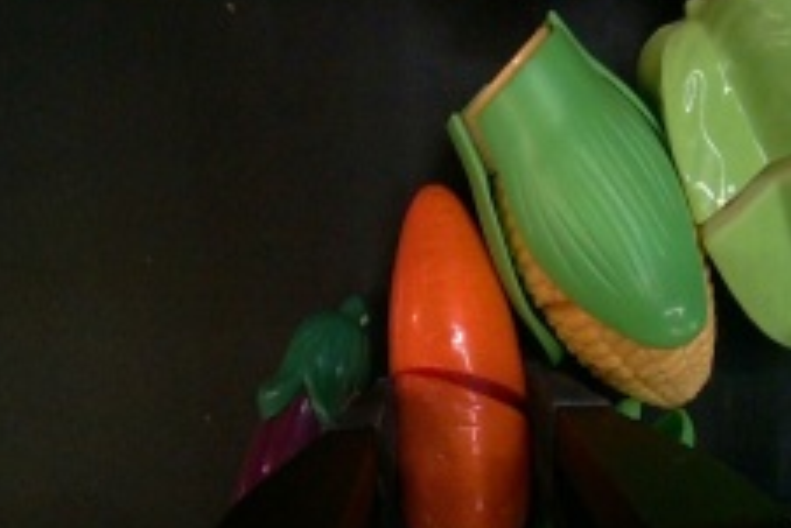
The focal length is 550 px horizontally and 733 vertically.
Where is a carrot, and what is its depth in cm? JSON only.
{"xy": [463, 456], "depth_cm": 12.6}
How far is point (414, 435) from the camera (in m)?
0.131
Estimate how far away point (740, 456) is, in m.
0.162
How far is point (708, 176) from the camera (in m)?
0.123
